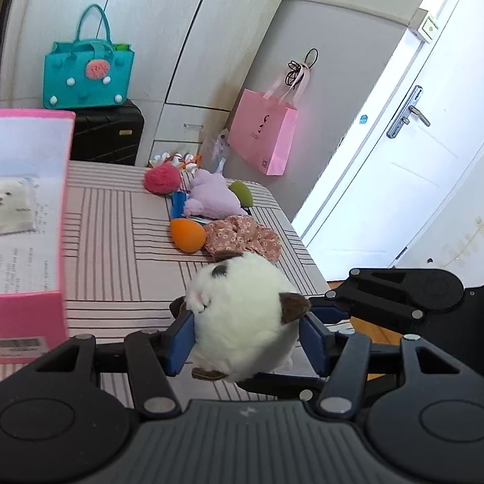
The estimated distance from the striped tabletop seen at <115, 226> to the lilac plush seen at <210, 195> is 5.4 inches.
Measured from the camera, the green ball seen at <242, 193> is 19.2 inches away.
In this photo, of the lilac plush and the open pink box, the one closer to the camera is the open pink box.
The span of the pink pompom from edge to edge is 2.4 inches.
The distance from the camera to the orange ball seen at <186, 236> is 14.6 inches.
